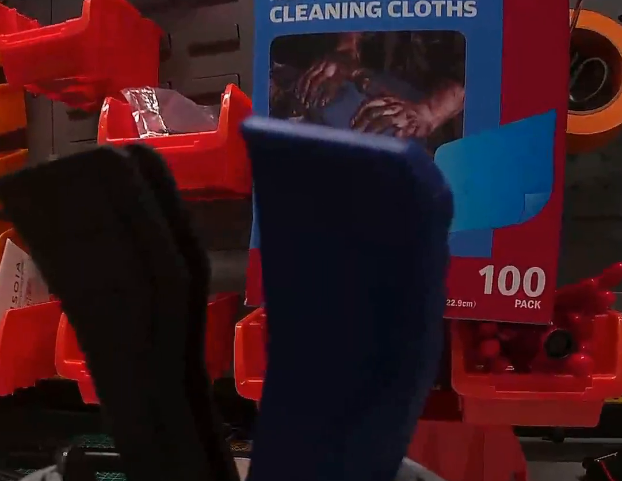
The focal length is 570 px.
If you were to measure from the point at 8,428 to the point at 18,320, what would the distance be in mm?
205

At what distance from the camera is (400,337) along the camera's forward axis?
0.262 feet

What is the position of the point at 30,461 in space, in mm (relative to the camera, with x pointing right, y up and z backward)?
(-252, -198, -456)

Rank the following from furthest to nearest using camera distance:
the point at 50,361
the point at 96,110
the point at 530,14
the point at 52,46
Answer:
the point at 96,110 > the point at 50,361 > the point at 52,46 > the point at 530,14

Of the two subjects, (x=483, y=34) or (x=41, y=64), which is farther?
(x=41, y=64)

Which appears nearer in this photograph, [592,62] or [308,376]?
[308,376]

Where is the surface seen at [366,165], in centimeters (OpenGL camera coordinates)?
(0.7, 1.0, -7.6)

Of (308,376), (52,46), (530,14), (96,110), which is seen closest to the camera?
(308,376)

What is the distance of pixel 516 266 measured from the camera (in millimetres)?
329

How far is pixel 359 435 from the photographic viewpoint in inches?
3.28

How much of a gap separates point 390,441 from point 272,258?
3.3 cm

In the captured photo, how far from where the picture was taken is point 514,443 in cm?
37.8

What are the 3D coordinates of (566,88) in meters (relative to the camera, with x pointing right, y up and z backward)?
(0.143, 0.086, -0.323)

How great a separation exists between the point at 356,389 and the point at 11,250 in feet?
1.50

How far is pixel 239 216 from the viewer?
21.98 inches

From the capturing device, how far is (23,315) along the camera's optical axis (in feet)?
1.39

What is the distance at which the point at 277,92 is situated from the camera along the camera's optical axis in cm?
34.1

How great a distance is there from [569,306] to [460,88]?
0.508 ft

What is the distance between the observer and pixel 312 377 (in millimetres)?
84

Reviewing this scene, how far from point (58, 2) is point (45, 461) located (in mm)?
493

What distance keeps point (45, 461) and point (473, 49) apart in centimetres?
46.6

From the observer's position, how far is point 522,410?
345 mm

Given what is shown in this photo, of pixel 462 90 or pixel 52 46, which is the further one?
pixel 52 46
